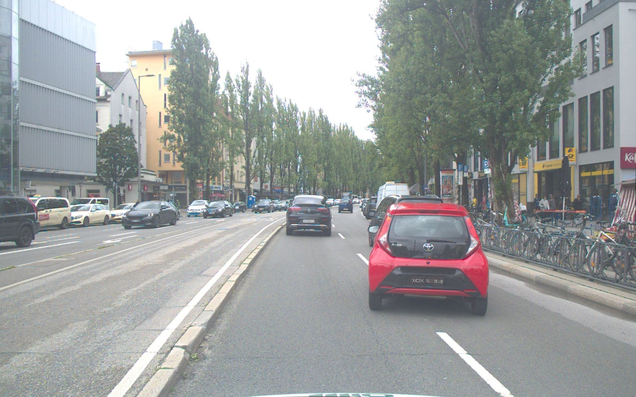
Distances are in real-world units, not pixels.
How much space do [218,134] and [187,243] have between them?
63.0 m

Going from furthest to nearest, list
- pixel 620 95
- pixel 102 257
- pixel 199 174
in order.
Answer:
pixel 199 174 > pixel 620 95 > pixel 102 257

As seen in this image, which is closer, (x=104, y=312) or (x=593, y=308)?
(x=104, y=312)

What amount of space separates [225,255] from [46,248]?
8.02 metres

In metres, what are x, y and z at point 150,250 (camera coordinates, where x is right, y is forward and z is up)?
(-4.74, 14.70, -1.44)

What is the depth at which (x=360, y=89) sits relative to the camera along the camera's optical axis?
30566mm

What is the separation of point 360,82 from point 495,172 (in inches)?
345

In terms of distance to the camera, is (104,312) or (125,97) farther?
(125,97)

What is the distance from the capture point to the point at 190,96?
7174 centimetres

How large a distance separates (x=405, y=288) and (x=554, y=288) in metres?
4.27

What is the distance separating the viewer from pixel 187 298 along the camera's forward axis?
755 centimetres

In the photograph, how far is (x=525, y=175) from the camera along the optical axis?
45094 mm

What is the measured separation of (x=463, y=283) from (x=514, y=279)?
4.16m

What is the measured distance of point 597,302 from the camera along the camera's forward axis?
830 centimetres

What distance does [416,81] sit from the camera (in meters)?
29.6

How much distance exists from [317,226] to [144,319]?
579 inches

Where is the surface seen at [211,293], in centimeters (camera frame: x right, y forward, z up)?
(-164, 790, -138)

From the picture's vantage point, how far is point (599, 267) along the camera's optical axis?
9885 mm

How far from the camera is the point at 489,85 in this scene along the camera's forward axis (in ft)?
85.7

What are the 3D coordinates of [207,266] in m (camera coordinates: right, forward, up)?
(-2.39, 11.02, -1.41)

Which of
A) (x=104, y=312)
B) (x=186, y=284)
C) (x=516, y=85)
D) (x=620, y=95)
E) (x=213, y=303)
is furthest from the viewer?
(x=620, y=95)

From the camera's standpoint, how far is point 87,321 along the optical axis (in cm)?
618
